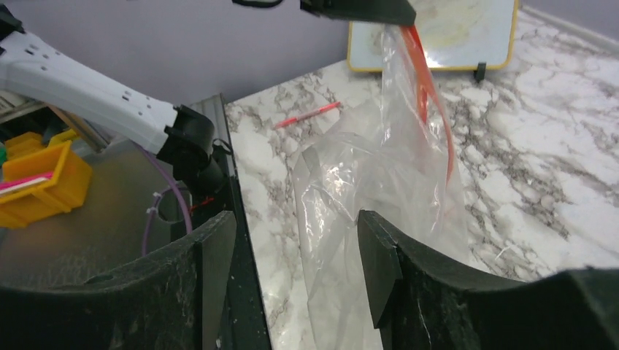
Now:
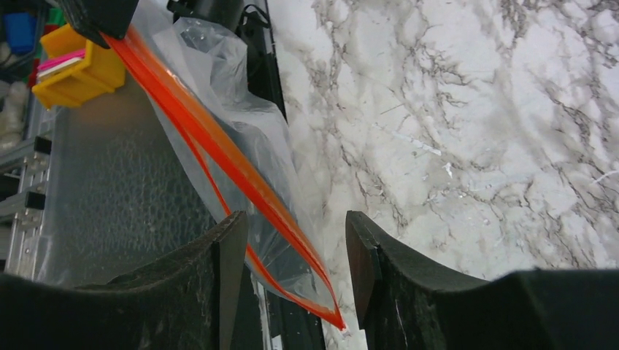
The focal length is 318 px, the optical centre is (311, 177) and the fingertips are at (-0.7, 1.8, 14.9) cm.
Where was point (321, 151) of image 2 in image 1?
[281, 252]
